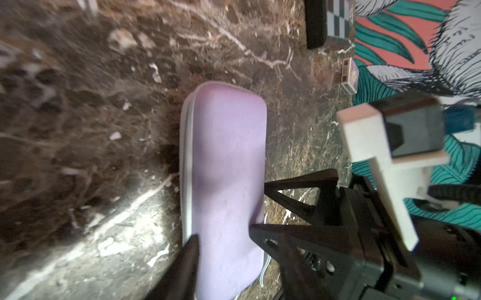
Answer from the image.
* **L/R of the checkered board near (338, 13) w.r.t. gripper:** Right
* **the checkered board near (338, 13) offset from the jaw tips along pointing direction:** 31.6 cm
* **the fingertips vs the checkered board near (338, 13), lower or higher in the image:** Lower
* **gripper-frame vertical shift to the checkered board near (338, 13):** Up: 15.2 cm
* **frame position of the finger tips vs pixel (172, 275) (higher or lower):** Higher
